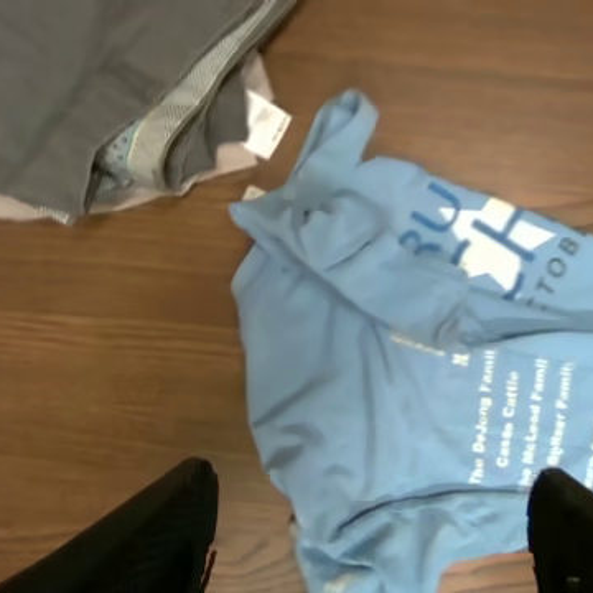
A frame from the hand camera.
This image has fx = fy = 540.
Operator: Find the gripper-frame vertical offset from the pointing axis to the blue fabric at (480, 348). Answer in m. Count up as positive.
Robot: -0.145
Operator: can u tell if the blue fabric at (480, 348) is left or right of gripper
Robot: right
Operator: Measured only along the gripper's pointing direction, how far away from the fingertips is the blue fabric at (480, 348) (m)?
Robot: 0.284
